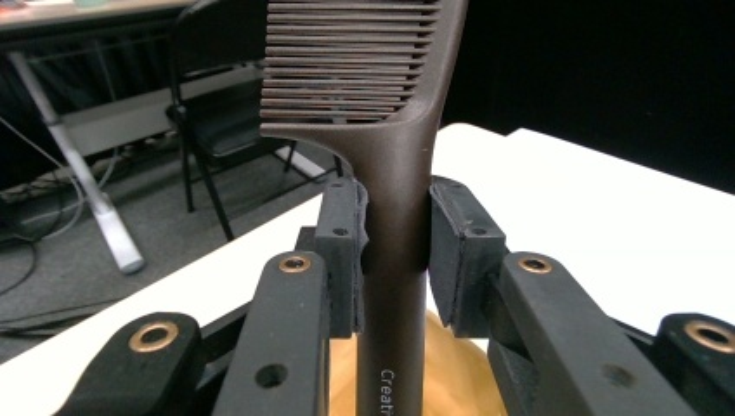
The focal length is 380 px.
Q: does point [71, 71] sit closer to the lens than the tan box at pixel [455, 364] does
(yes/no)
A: no
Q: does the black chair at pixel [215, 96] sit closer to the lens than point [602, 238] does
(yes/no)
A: no
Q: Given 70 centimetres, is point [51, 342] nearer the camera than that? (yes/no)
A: yes
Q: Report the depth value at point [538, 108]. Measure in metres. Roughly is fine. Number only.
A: 1.13
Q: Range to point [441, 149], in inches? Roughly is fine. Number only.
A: 20
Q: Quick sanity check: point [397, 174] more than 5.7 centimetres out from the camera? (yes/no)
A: yes
